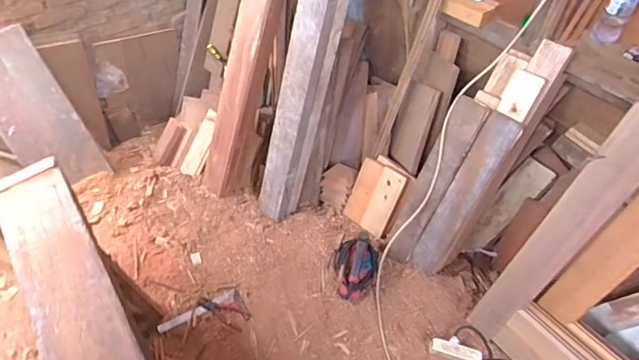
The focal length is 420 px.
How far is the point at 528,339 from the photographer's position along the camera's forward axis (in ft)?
4.396

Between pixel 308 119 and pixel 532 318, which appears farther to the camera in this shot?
pixel 308 119

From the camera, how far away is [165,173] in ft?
6.384

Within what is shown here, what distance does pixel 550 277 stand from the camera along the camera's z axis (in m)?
1.235

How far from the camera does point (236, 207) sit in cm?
184.8

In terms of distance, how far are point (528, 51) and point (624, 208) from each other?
22.49 inches

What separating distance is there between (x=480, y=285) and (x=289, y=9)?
128.3 cm

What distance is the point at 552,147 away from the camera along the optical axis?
1.488 m

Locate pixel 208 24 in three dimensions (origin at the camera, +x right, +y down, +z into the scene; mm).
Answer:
(-543, -757, 2002)

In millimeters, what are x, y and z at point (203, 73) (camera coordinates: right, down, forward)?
(-595, -547, 2115)

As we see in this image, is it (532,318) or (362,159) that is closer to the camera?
(532,318)

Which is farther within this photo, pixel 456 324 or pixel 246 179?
pixel 246 179

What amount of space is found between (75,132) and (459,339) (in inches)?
66.90

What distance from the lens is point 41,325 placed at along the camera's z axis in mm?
948

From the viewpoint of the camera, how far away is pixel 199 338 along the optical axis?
148.0 centimetres

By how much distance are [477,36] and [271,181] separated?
0.962 meters

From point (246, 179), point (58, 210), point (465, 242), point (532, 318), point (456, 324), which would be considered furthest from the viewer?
point (246, 179)

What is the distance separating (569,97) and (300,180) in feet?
3.326

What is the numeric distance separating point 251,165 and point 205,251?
420 mm

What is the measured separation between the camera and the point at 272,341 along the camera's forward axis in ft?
4.948

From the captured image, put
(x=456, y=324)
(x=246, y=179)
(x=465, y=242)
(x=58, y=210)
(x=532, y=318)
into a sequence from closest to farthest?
(x=58, y=210) → (x=532, y=318) → (x=456, y=324) → (x=465, y=242) → (x=246, y=179)

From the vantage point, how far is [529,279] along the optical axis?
50.94 inches

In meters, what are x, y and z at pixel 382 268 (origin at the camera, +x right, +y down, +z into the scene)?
(0.240, 0.335, 1.653)
